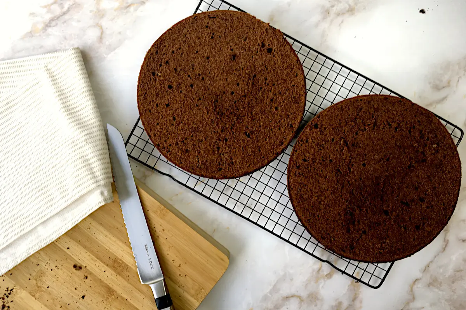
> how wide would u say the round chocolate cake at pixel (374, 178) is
22.8cm
